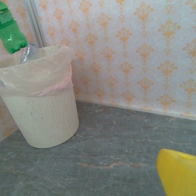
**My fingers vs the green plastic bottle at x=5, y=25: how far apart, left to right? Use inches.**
Maybe 6.0 in to the left.

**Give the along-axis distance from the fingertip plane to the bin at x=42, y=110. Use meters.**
Roughly 0.340 m ahead of the tips.

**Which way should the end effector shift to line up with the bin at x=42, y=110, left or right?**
Left, no doubt.

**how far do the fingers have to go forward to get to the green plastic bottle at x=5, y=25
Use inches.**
11.8 in in the pointing direction.

